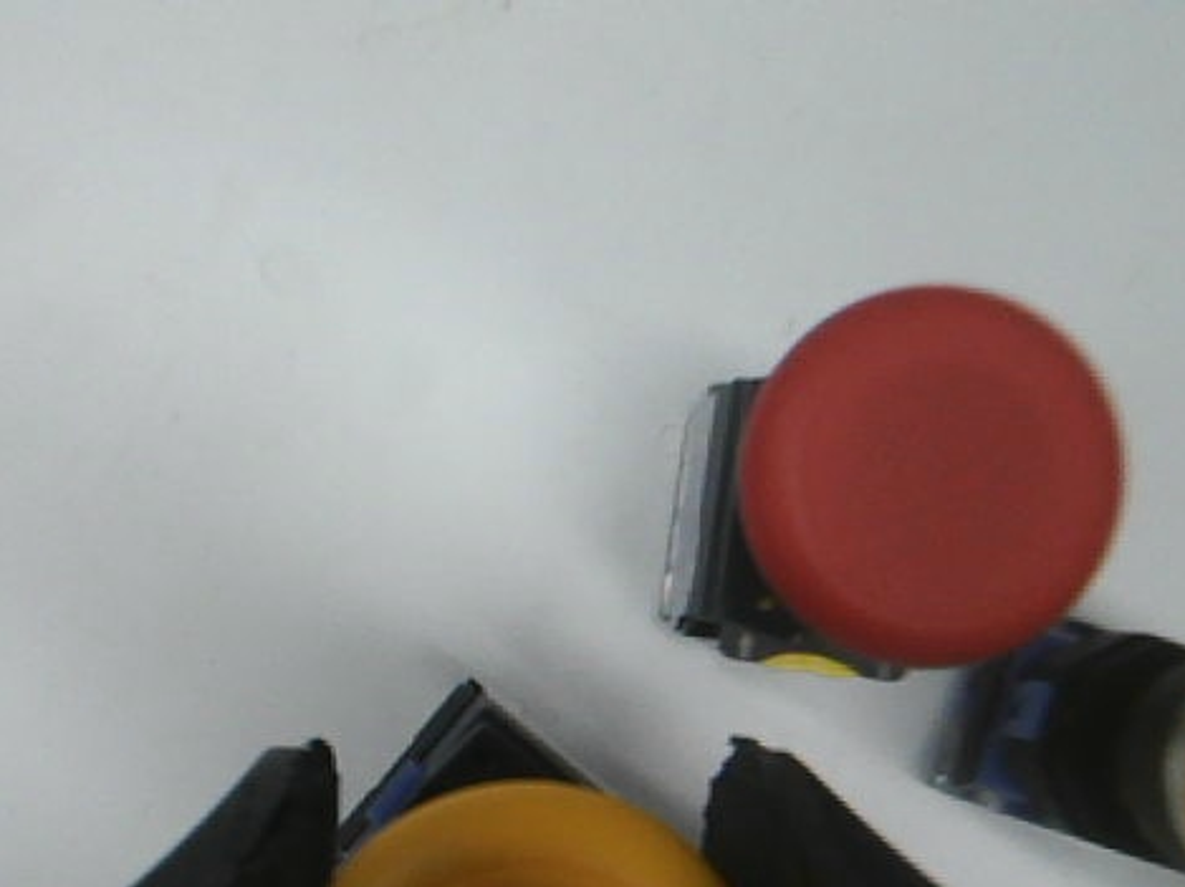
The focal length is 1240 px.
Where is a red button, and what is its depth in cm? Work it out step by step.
Location: (931, 478)
Edge pixels: (741, 476), (1120, 476)
Size in pixels = 1120 − 741 = 379 px
Real size ≈ 3.7 cm
Distance = focal length × real size ÷ size in pixels = 1240 × 3.7 ÷ 379 = 12.1 cm
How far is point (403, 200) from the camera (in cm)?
19.6
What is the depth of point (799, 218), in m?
0.20
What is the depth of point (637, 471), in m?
0.20
